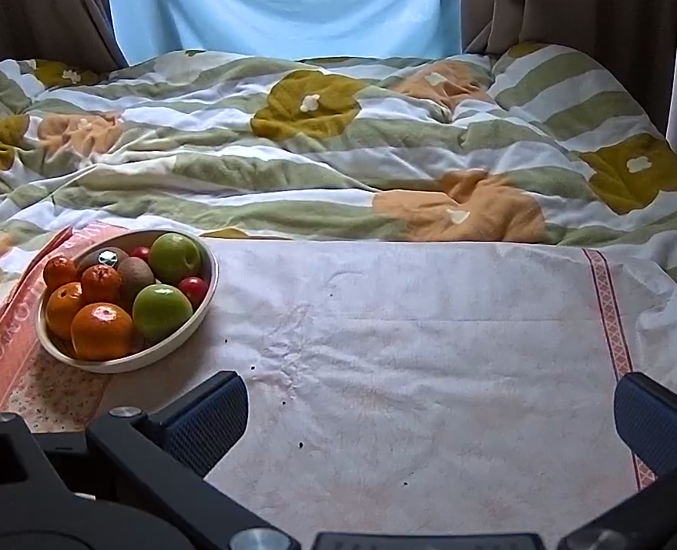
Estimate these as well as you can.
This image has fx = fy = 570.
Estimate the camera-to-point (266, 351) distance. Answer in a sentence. Point (266, 351) has a depth from the camera of 0.51 m.
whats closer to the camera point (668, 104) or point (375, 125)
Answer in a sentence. Of point (668, 104) and point (375, 125), the one in front from the camera's view is point (375, 125).
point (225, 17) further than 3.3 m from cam No.
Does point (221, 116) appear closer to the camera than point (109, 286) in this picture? No.
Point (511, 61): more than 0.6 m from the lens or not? Yes.
